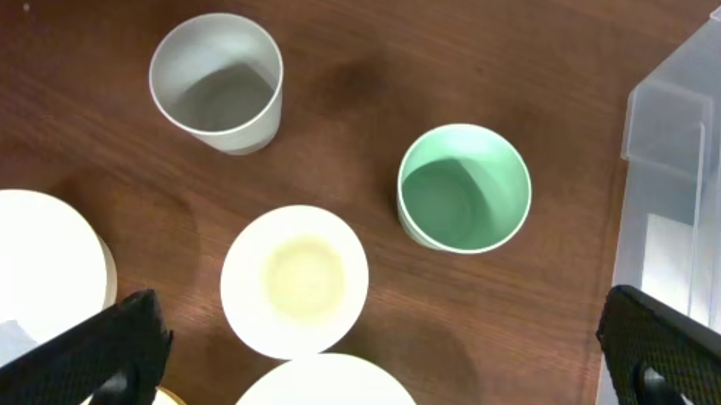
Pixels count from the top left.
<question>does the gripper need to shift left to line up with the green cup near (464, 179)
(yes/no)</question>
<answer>No.</answer>
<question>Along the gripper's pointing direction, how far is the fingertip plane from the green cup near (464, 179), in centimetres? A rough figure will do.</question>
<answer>About 23 centimetres, forward only.</answer>
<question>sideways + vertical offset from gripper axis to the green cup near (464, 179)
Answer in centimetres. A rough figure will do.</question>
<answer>It's 6 centimetres to the right and 10 centimetres down.</answer>
